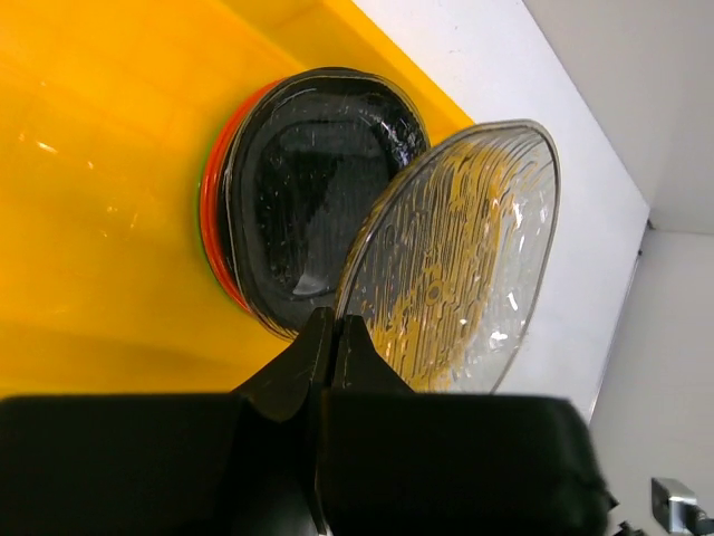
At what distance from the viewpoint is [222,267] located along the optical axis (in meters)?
0.23

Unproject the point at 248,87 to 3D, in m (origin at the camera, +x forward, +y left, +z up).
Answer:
(0.251, 0.063, 0.106)

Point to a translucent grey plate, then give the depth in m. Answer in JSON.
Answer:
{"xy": [457, 257], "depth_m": 0.198}

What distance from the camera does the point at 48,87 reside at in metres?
0.19

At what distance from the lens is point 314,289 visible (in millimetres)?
247

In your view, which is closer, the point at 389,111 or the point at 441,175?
the point at 441,175

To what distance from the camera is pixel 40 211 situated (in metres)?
0.20

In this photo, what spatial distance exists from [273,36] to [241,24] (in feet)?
0.06

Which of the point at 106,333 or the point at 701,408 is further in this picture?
the point at 701,408

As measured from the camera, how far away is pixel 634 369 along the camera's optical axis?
768mm

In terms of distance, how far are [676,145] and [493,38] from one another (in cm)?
31.6

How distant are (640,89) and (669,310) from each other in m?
0.46

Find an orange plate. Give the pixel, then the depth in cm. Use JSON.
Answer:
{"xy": [210, 229], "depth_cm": 22.1}

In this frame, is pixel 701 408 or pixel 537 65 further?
pixel 701 408

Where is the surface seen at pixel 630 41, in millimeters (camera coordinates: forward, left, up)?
(411, -260, 218)

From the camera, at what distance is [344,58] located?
0.819 feet

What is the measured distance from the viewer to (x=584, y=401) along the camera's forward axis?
702 millimetres

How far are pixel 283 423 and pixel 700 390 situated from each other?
0.87 meters

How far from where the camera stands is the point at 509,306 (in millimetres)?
227
